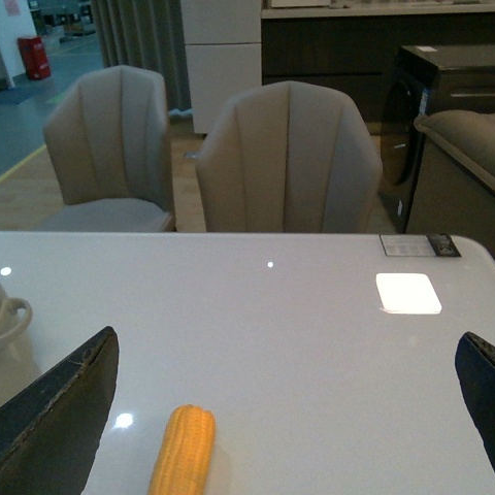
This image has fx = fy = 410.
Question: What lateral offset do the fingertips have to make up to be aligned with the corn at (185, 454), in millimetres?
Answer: Looks like 72 millimetres to the left.

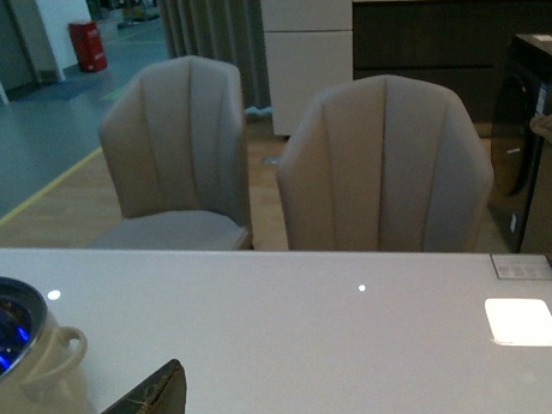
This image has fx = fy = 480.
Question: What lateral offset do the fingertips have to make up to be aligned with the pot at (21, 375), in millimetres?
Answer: Looks like 278 millimetres to the left.

